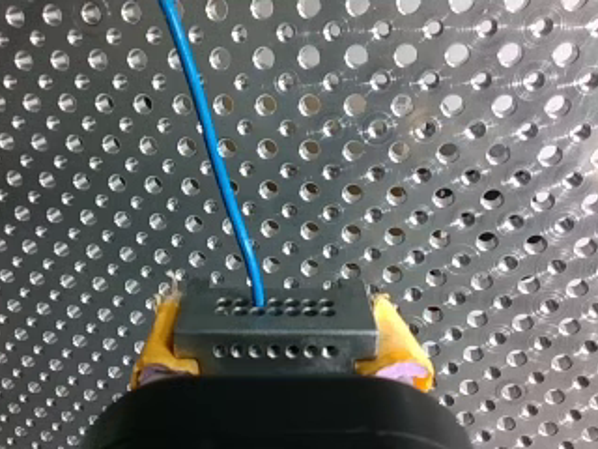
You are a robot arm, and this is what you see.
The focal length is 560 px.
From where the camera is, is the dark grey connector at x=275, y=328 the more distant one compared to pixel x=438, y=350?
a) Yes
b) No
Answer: b
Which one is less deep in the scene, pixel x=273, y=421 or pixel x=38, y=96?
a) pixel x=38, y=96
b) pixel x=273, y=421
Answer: b
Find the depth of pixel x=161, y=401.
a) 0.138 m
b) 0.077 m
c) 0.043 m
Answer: b
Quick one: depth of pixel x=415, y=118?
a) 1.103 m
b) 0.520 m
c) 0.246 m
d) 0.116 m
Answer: c
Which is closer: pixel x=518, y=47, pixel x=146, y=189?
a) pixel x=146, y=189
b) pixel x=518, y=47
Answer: b
